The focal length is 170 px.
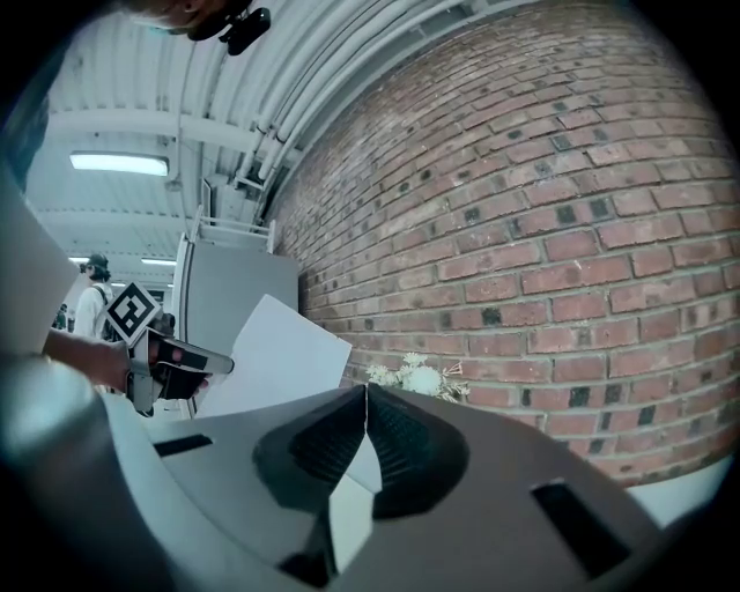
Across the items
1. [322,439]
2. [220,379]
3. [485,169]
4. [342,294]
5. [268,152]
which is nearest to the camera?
[322,439]

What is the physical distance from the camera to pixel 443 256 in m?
0.41

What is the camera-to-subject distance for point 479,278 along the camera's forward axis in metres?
0.34

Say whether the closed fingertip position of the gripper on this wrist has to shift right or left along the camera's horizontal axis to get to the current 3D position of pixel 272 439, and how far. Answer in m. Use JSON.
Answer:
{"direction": "left", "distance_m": 0.024}

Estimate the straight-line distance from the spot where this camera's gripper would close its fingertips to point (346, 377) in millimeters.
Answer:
609

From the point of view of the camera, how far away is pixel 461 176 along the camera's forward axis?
364 mm

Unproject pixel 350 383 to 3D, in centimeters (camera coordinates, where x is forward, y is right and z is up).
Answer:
(62.8, -7.0, -32.6)

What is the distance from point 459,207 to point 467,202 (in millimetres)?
23

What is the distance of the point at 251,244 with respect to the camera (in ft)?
4.26

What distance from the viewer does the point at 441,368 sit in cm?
39.6

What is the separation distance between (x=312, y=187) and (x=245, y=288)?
75.3 centimetres

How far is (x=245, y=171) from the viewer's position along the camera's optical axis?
3.952 ft

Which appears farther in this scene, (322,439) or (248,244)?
(248,244)

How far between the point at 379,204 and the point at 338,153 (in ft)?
1.86

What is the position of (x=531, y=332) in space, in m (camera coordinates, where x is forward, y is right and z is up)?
(0.266, 0.317, -0.067)

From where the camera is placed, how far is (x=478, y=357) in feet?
1.11

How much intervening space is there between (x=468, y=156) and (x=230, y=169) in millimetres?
2377

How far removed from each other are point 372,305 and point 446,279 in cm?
25.3

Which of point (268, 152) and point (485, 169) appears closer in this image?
point (485, 169)

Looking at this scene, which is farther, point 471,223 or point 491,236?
point 471,223

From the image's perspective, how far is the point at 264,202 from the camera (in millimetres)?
1642

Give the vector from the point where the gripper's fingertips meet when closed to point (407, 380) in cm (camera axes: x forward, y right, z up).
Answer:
(23.7, 8.8, -12.1)

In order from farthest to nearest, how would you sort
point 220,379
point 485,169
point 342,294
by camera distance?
point 342,294
point 485,169
point 220,379

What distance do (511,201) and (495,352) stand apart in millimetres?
327

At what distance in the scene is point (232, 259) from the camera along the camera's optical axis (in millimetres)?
621

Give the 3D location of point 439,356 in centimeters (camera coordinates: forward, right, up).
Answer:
(40.1, 17.4, -14.4)

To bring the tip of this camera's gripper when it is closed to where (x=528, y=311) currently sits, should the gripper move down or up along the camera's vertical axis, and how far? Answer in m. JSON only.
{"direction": "up", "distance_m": 0.027}
